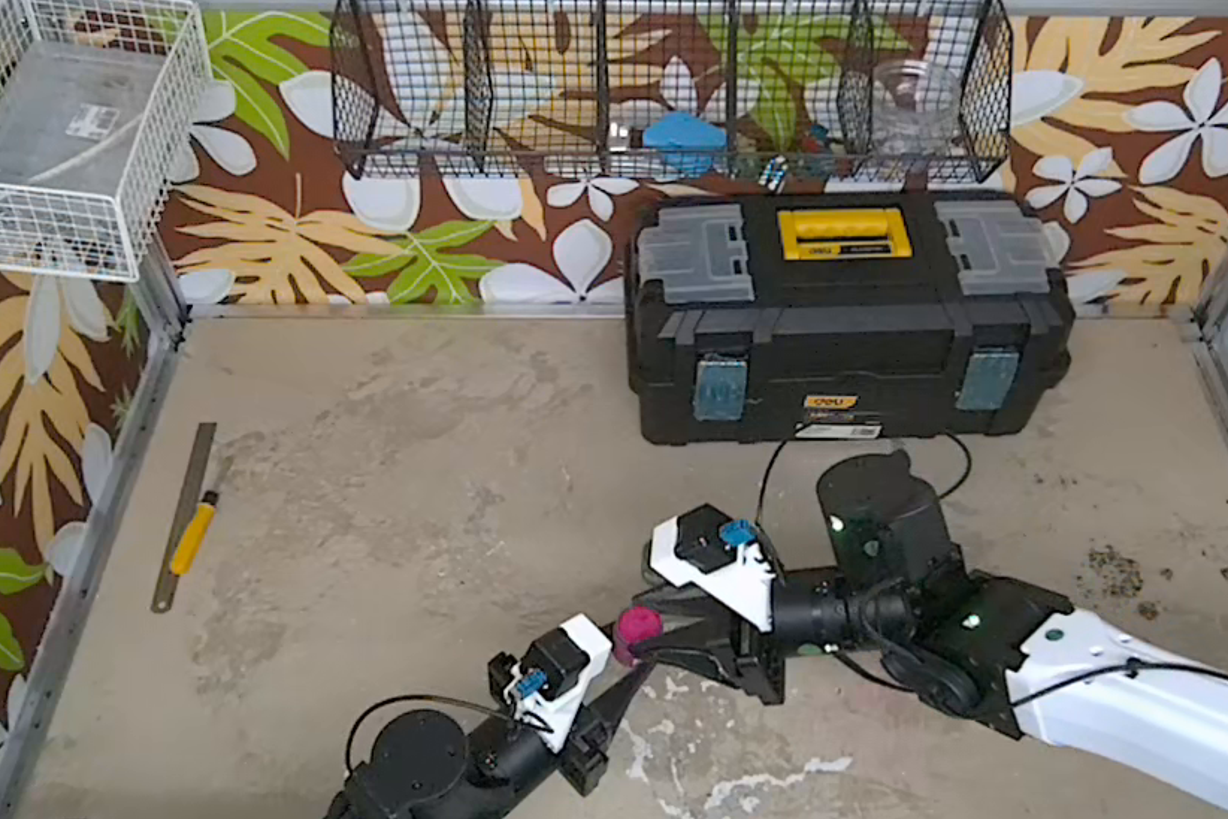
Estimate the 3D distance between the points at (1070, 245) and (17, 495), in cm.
109.2
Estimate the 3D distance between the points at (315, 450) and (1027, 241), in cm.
73.7
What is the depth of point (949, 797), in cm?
89.3
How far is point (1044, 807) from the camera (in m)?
0.888
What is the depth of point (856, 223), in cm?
106.3
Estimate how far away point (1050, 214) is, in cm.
117.3
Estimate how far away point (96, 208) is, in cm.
77.7
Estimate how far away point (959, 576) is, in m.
0.663
